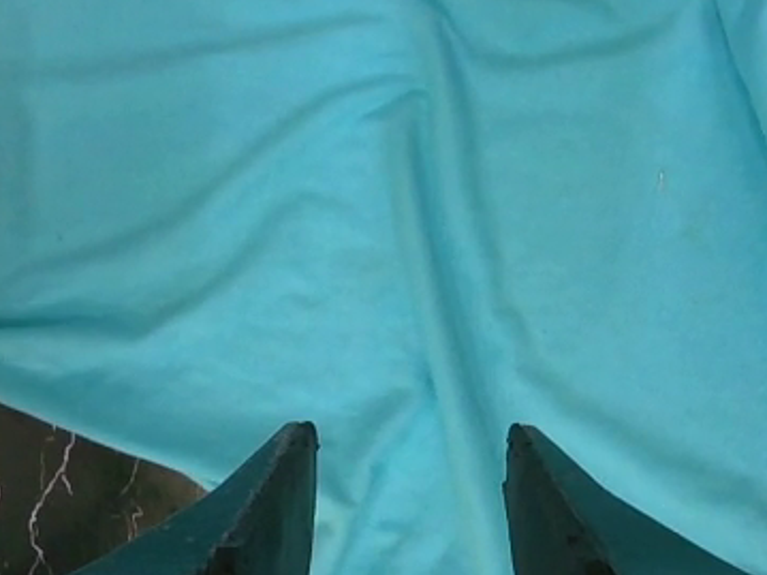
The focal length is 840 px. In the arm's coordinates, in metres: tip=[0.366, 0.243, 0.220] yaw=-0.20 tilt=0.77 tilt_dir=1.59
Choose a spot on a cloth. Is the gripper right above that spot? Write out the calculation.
Cloth: pixel (216, 157)
Spot straight below the gripper: (516, 320)
Offset right in the image: about -0.129 m
Offset up in the image: about 0.070 m
Image right, in the arm's axes = (cos(yaw), sin(yaw)) = (cos(-0.20), sin(-0.20)) = (0.980, -0.199)
Image up, in the arm's axes = (-sin(yaw), cos(yaw)) = (0.199, 0.980)
Move = offset right * image right + offset up * image up = -0.129 * (0.980, -0.199) + 0.070 * (0.199, 0.980) = (-0.112, 0.094) m
New position = tip + move = (0.366, 0.243) + (-0.112, 0.094) = (0.254, 0.337) m
Length of the move = sqrt((-0.112)^2 + 0.094^2) = 0.146 m
Lined up (within 0.02 m)? 0.146 >= 0.02, so no
